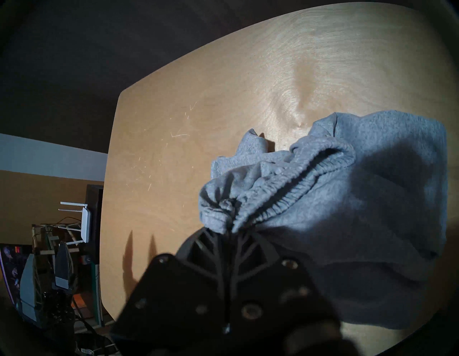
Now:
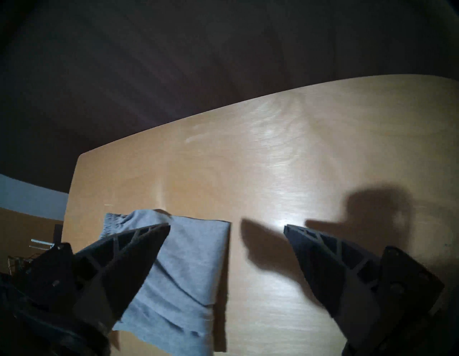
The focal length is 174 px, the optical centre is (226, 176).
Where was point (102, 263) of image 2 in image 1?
on the gripper
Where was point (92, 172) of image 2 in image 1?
[144, 105]
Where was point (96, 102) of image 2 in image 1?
[125, 51]
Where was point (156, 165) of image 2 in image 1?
[261, 71]
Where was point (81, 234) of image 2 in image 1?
[133, 181]
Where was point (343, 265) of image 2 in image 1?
on the gripper
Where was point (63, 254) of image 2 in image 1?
on the gripper
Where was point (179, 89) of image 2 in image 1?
[222, 27]
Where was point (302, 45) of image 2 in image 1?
out of view
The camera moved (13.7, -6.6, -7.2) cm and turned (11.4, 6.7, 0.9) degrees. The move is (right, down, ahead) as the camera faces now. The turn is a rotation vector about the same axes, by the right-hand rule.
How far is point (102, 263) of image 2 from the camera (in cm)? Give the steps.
Match in image 1: it moves with the camera, so can't triangulate
Depth ≈ 6.5 cm
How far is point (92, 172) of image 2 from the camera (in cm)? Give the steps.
Match in image 1: (144, 105)
Lens distortion: too large to triangulate
Depth ≈ 42.1 cm
